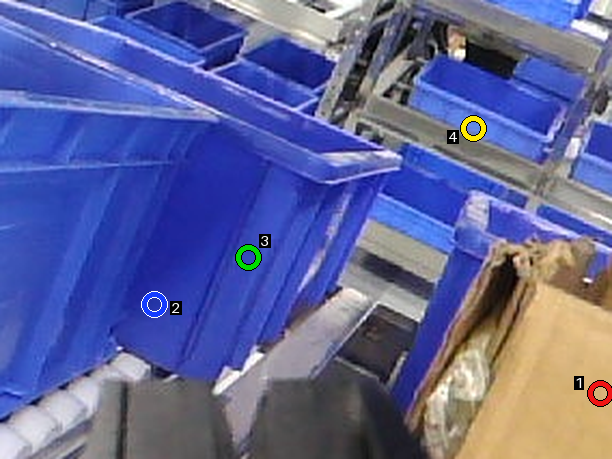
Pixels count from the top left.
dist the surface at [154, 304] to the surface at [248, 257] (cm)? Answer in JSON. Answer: {"value_cm": 6.5}
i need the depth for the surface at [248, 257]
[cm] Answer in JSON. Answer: {"value_cm": 65.9}
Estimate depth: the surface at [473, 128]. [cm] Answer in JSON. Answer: {"value_cm": 230.9}
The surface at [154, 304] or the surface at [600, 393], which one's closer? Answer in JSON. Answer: {"value": "surface at [600, 393]"}
